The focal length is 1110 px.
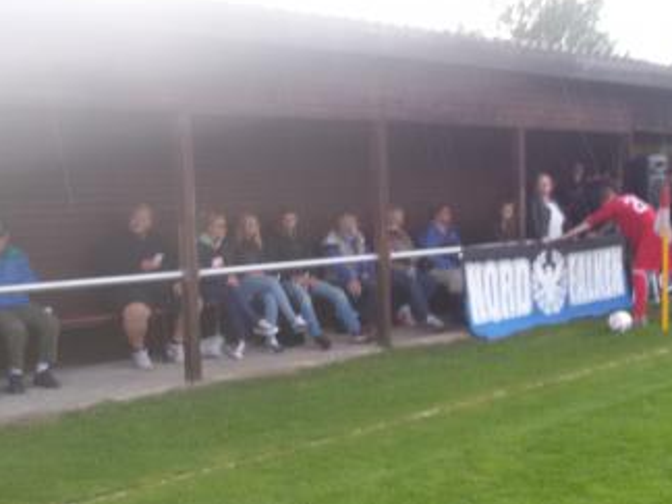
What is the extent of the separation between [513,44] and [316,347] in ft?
11.5

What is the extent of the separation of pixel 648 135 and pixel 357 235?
677 cm

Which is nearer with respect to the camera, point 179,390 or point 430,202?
point 179,390

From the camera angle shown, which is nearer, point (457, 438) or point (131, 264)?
point (457, 438)

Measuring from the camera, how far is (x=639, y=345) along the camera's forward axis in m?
10.2

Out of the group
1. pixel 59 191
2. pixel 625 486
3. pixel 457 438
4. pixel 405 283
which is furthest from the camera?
pixel 405 283

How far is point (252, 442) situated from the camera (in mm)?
6793

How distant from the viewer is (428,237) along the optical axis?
40.8ft

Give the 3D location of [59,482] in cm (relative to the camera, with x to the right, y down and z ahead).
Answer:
(-148, 124, 597)

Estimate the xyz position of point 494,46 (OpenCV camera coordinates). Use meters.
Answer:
(1.49, -1.93, 10.41)

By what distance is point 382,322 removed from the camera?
34.7 ft

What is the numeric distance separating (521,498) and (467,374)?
11.9 ft

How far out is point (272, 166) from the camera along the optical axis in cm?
1203

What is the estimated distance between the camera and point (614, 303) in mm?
12884

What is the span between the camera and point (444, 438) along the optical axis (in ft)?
22.1

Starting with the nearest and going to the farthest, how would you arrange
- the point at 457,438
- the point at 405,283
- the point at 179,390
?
the point at 457,438
the point at 179,390
the point at 405,283

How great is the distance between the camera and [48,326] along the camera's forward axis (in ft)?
28.7

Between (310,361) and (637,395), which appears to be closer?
(637,395)

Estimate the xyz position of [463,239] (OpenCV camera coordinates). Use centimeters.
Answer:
(170, -17, 1466)

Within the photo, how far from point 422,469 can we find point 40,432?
264 cm

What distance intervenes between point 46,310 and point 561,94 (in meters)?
6.73

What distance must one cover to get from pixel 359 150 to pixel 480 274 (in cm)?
285

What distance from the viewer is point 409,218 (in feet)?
45.2
